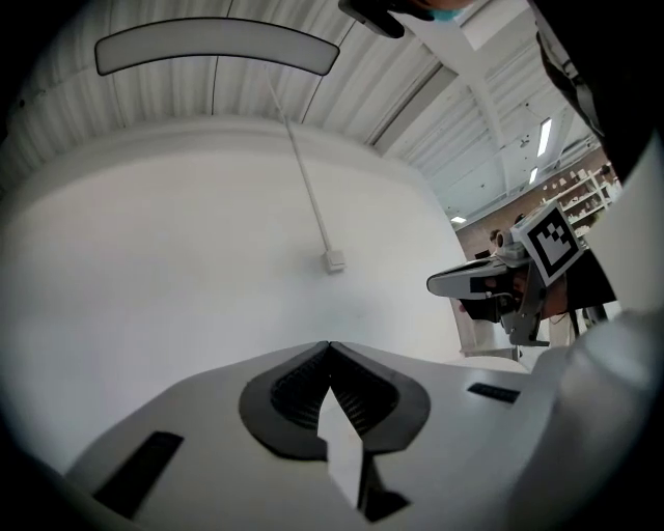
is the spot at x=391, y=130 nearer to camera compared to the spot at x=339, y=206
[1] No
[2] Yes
1
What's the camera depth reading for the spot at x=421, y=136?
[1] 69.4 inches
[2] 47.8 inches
2
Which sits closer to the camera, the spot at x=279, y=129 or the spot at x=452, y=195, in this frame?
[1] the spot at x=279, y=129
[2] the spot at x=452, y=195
1
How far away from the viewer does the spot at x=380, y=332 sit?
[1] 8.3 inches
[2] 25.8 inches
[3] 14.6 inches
2
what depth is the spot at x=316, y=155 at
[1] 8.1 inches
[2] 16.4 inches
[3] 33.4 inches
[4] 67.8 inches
3
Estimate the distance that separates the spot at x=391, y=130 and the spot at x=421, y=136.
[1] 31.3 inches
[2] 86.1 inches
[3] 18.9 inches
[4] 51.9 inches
3
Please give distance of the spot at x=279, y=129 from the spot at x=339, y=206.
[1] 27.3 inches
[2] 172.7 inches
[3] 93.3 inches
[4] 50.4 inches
1
